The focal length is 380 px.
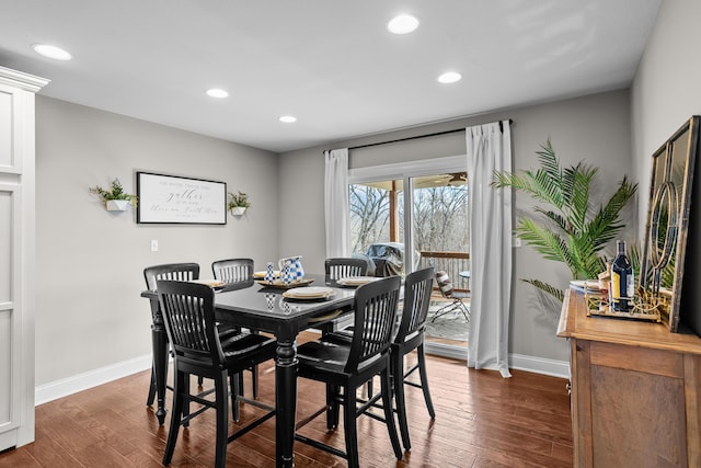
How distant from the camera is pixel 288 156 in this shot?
5059 mm

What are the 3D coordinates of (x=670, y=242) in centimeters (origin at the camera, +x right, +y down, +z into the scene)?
(132, 4, 156)

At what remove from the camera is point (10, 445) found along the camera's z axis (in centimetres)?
227

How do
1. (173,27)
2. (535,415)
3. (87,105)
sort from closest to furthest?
(173,27) < (535,415) < (87,105)

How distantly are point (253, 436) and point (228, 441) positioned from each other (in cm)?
50

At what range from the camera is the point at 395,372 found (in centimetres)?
229

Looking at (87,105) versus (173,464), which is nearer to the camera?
(173,464)

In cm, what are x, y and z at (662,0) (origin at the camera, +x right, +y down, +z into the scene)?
(150, -113, 183)

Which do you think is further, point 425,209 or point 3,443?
point 425,209

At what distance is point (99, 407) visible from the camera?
9.26 feet

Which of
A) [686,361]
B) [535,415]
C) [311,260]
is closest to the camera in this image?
[686,361]

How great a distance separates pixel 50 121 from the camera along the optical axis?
3014 mm

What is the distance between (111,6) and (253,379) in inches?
97.7

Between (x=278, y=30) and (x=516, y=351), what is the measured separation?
3.23 meters

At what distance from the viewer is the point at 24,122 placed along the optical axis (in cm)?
234

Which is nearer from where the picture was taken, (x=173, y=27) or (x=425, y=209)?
(x=173, y=27)

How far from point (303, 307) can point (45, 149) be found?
8.52 feet

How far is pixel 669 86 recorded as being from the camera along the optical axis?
5.93 feet

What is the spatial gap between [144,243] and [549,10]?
3.66 m

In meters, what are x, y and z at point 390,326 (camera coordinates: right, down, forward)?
(0.22, 0.51, 2.11)

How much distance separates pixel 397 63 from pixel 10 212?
101 inches

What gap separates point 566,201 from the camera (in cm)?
304

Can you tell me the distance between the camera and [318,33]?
2115mm
